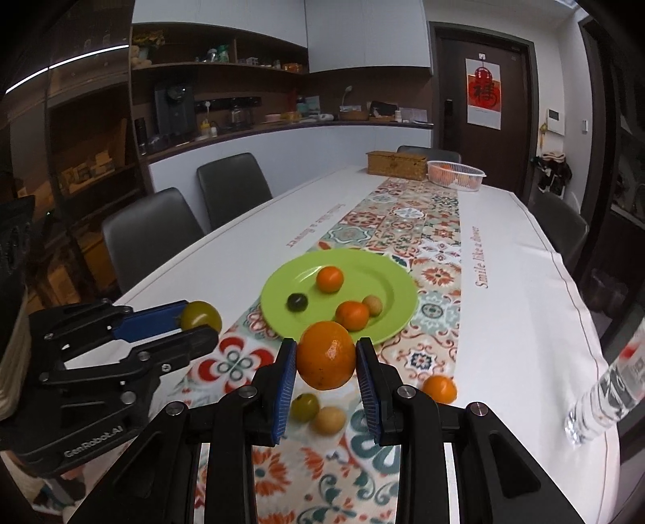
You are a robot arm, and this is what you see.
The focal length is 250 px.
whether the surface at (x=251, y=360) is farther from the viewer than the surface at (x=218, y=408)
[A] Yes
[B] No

A

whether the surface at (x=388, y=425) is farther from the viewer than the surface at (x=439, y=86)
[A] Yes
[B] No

B

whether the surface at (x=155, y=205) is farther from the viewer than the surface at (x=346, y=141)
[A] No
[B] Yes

A

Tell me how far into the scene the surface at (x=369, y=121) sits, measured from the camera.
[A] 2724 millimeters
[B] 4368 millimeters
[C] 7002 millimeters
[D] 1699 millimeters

D

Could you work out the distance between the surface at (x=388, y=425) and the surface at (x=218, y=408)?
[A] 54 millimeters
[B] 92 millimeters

A

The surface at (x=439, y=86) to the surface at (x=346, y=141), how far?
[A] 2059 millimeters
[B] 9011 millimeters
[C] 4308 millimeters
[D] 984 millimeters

D

